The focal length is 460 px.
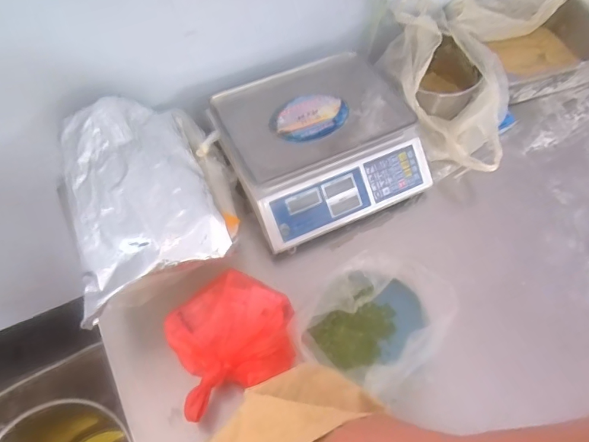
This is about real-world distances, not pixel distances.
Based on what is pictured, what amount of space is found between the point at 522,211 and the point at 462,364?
0.350 m

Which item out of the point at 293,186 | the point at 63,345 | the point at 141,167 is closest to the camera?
the point at 141,167

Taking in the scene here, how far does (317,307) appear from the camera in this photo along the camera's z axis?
2.275ft

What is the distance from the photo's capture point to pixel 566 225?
0.846m

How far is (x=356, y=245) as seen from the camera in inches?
32.32

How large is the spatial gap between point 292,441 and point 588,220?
76.8 cm

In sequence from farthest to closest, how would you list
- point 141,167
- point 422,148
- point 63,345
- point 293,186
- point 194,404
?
1. point 63,345
2. point 422,148
3. point 293,186
4. point 141,167
5. point 194,404

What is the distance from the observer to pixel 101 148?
720mm

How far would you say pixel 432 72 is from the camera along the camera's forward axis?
3.485 ft

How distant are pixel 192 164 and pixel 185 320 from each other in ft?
0.806

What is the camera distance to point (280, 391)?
42.1 cm

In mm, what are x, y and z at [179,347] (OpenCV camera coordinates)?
(-178, 196, 707)

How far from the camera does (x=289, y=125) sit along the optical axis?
0.831 m

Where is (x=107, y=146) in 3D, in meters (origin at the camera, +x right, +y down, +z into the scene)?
(-0.293, -0.116, 0.722)

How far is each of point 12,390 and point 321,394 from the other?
4.687ft

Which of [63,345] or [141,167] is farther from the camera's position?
[63,345]

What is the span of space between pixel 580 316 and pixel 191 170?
2.214 ft

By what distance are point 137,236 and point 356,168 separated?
39.2 centimetres

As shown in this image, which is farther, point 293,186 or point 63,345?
point 63,345

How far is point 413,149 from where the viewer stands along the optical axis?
849mm

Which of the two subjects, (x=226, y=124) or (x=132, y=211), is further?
(x=226, y=124)

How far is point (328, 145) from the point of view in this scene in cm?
81.1

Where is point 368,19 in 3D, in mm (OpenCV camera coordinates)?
(148, -405, 926)
